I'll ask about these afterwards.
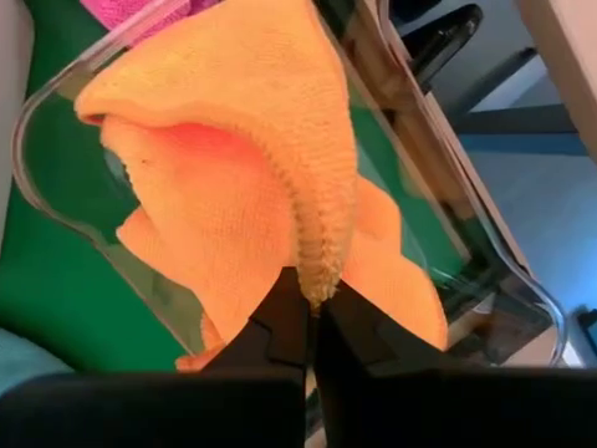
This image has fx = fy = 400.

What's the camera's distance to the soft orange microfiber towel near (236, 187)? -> about 4.6 inches
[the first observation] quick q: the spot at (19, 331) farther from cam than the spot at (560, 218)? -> no
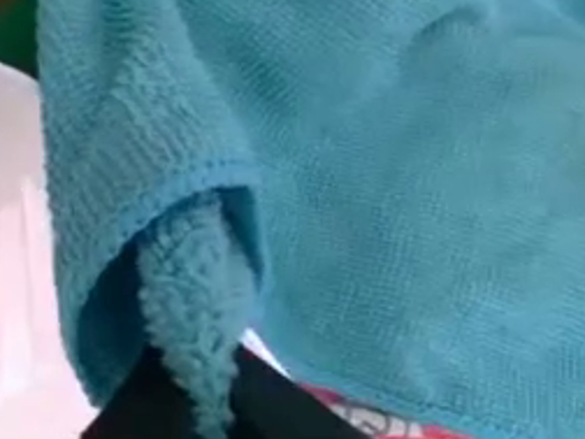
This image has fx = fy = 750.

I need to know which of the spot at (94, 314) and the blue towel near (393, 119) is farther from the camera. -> the blue towel near (393, 119)
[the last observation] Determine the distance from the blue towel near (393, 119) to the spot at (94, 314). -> about 4.6 inches
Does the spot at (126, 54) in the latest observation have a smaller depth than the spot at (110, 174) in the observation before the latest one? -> yes
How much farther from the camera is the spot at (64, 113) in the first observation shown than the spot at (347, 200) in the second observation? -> 1.5 inches
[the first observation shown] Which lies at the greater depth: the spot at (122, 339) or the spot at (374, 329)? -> the spot at (122, 339)
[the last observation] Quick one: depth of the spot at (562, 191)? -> about 8.2 inches
